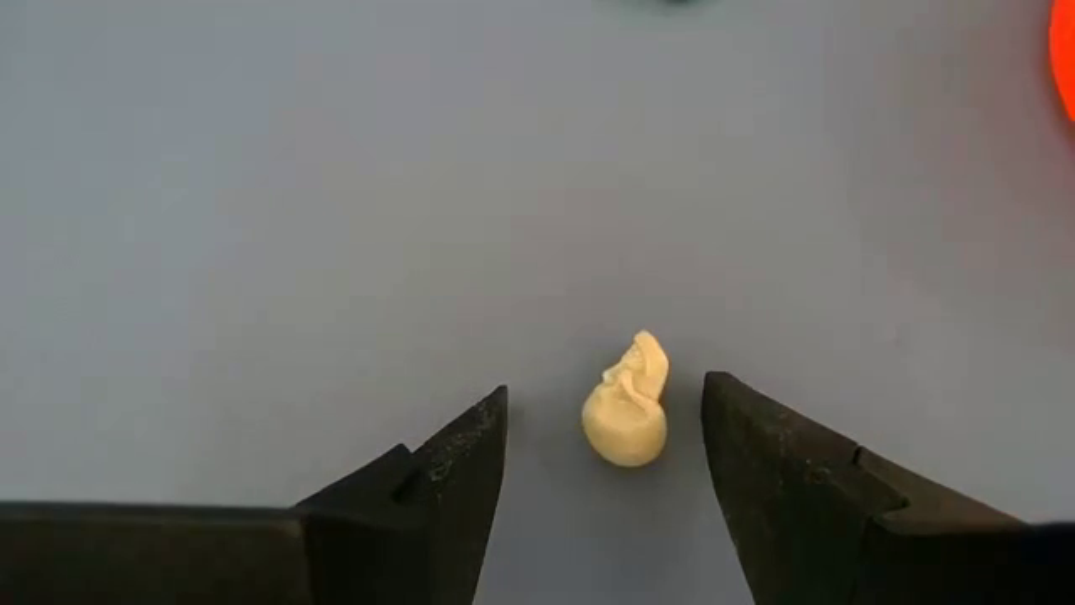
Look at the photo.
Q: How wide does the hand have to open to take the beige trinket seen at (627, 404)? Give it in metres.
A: 0.014
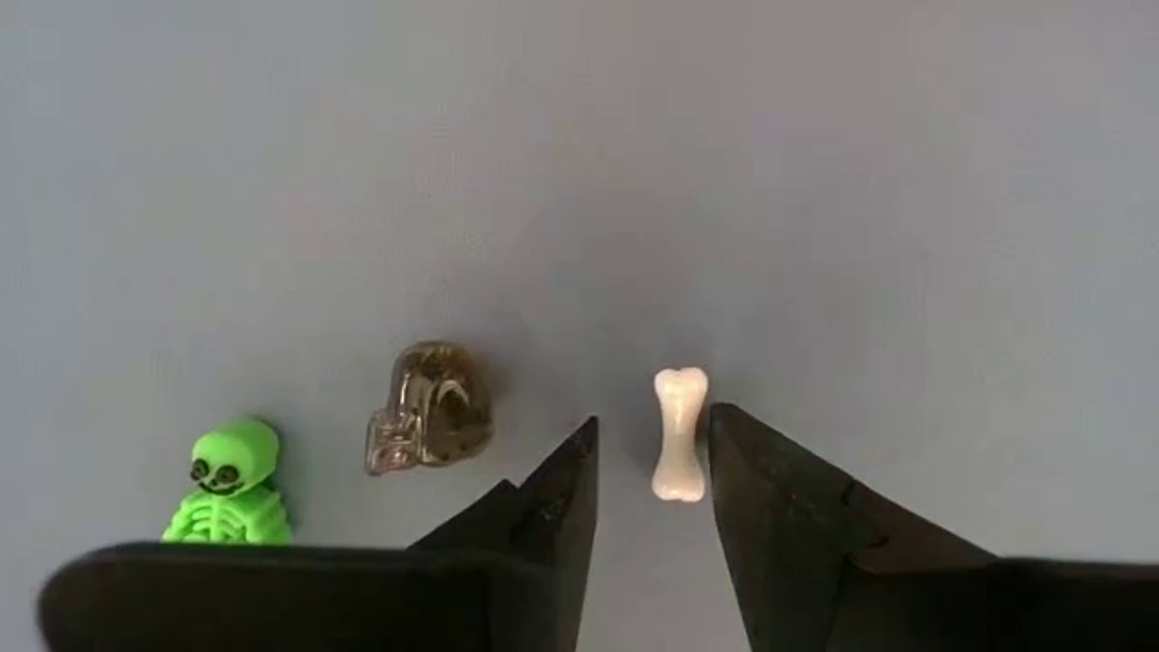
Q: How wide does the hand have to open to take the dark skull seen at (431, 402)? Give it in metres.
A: 0.020
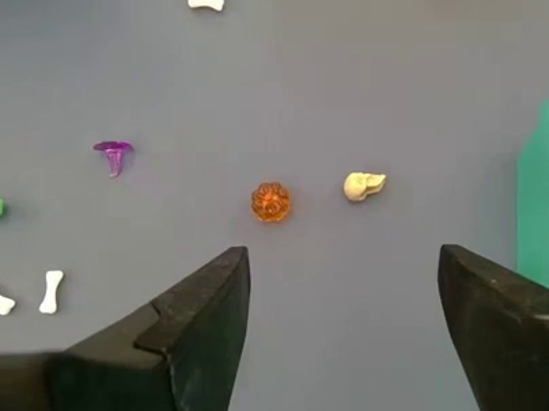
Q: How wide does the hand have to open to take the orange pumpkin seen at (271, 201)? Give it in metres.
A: 0.022
